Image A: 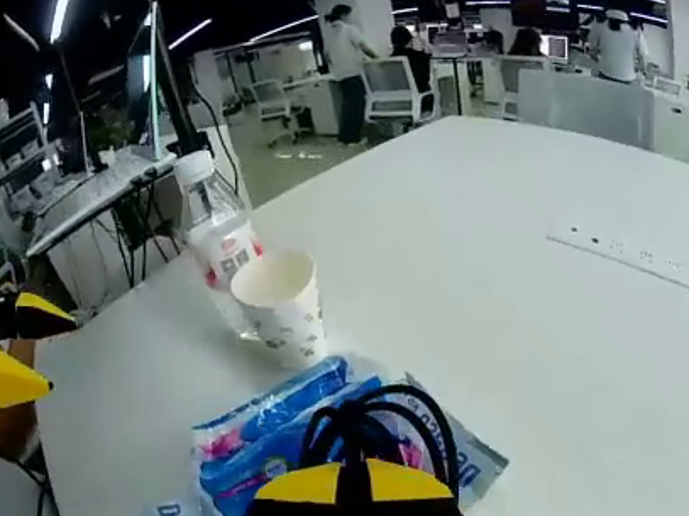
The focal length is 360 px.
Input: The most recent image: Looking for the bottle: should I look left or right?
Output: left
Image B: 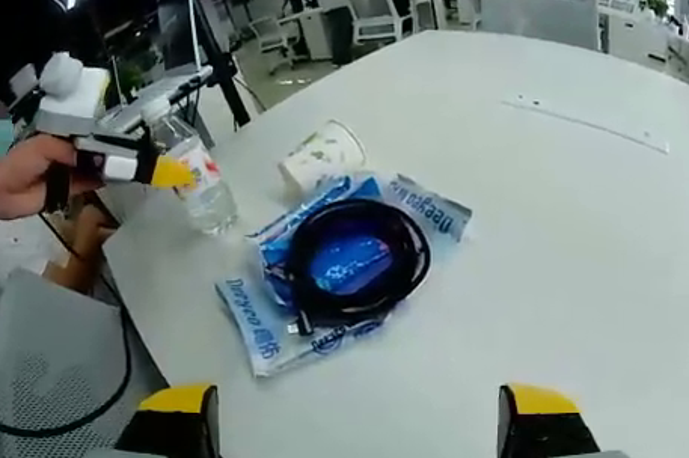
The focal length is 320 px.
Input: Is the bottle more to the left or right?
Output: left
